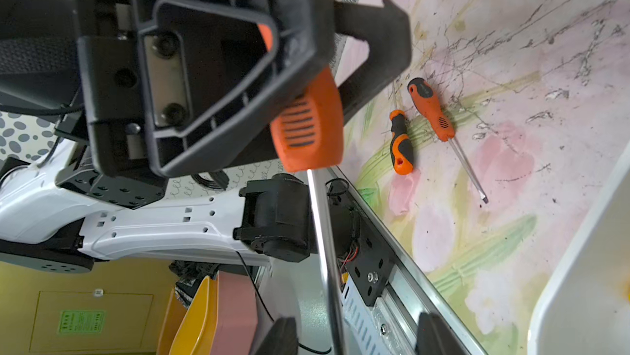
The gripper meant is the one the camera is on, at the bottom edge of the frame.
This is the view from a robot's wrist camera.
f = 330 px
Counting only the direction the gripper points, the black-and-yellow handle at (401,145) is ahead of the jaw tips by 27.2 centimetres.
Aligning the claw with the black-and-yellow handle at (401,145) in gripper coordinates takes 5.3 centimetres to the right and 7.8 centimetres down.
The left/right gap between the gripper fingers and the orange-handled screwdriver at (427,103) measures 7.7 centimetres to the right.
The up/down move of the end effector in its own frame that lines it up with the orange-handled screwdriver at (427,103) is 2.9 centimetres down.
